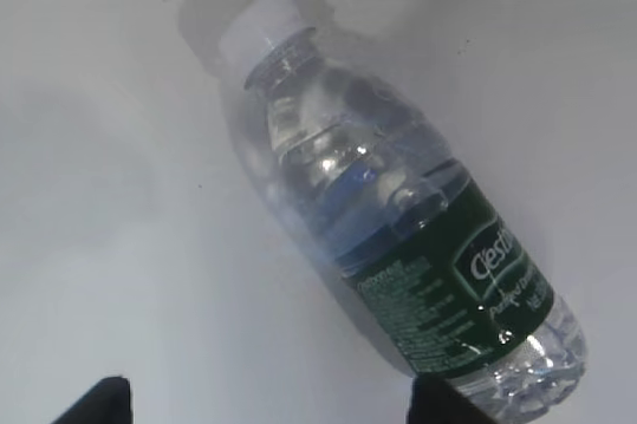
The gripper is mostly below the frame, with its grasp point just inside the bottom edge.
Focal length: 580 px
Approach-axis distance from fingertips to the bottle, please. (in centimetres)

9.8

Left/right offset of the bottle with respect to the end effector (centimetres)?

right 3.7

In the image seen by the wrist camera, must the arm shift upward or downward to aim at the bottle?

up

